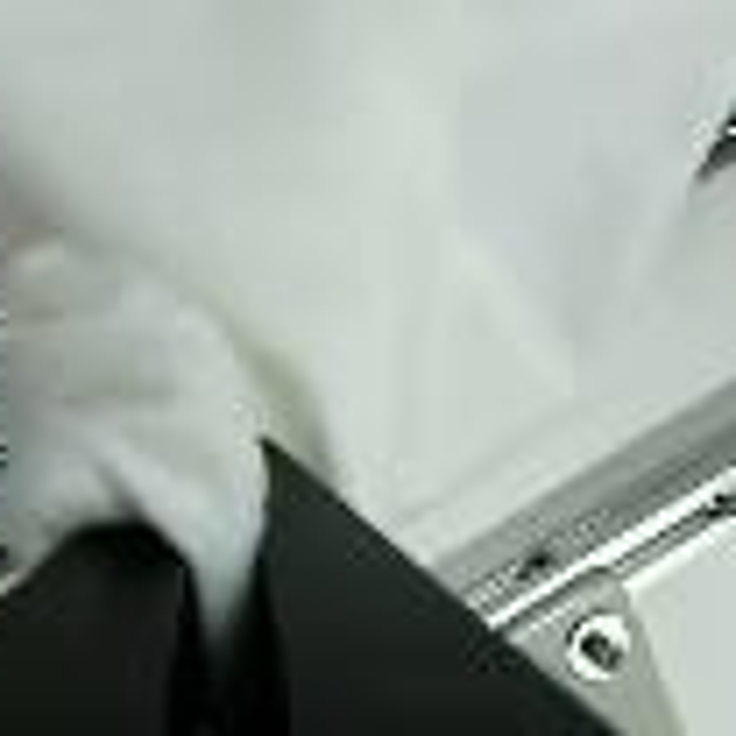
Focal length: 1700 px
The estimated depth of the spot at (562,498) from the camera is 482 millimeters.
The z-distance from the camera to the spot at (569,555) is 479 millimeters.
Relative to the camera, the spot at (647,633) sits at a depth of 497 millimeters.
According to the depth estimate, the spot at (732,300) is 494 millimeters from the camera.
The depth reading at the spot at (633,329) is 483 millimeters.
